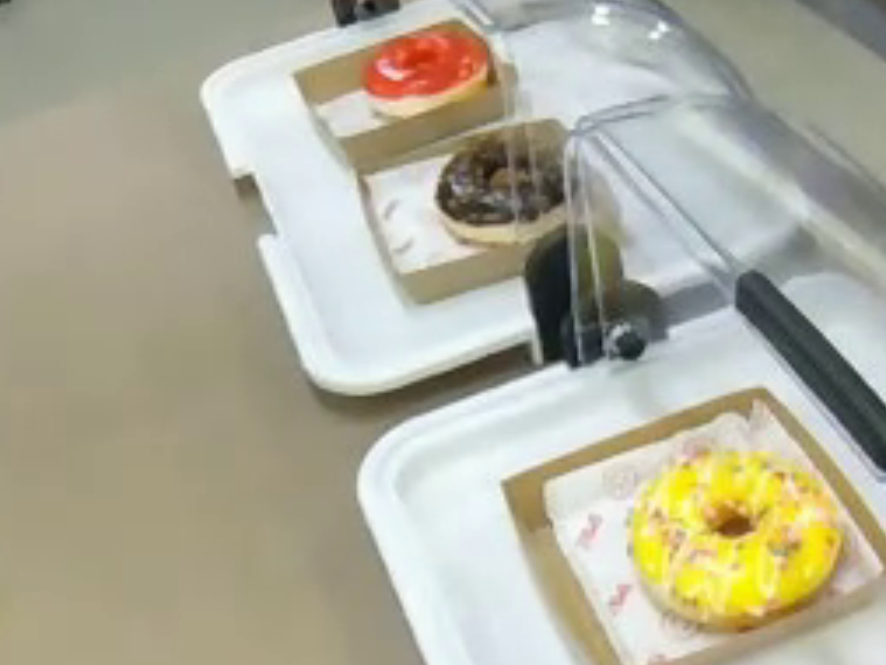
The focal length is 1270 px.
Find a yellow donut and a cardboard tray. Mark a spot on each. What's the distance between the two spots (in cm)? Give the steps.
Yellow donut: at (740, 533), depth: about 56.8 cm
Cardboard tray: at (523, 488), depth: about 60.1 cm
Offset in the image plane: about 10.0 cm
Depth offset = 60.1 - 56.8 = 3.3 cm
Total distance = sqrt(offset in the image plane^2 + depth offset^2) = sqrt(10.0^2 + 3.3^2) = 10.5 cm
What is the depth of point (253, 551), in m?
0.657
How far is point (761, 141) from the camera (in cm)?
48.7
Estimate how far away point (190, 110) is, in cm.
103.0
